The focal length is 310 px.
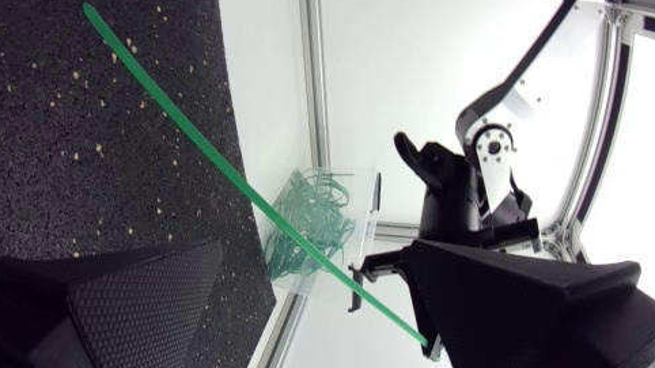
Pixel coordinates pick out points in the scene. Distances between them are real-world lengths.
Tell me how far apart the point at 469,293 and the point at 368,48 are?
0.674 meters

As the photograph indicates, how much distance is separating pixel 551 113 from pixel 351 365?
752mm

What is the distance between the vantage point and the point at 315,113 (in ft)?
2.379

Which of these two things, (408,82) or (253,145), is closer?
(253,145)

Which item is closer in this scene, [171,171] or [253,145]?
[171,171]

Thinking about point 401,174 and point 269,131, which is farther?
point 401,174

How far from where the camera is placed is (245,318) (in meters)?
0.444

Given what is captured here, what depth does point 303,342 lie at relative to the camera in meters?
0.627

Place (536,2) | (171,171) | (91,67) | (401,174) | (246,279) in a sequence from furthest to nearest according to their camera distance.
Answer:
(401,174), (536,2), (246,279), (171,171), (91,67)

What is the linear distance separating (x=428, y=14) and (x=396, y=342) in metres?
0.725

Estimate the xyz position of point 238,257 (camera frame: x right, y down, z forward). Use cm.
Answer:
(-12.5, 10.5, 41.7)

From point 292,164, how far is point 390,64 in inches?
12.52

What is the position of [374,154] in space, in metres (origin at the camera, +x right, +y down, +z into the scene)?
(0.121, -0.077, 0.792)

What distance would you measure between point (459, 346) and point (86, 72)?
251 millimetres

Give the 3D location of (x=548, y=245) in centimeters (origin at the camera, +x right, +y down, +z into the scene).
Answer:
(66.9, 19.5, 75.1)

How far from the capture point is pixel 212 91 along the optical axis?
318 millimetres

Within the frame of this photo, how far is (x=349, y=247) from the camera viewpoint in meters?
0.430

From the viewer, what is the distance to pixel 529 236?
0.648 feet

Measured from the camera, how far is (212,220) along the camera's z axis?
34.6cm

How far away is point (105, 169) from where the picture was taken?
0.189 metres

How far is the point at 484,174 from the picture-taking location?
9.80 inches

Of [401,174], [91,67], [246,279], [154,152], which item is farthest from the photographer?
[401,174]

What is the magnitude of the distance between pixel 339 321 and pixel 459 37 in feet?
2.300
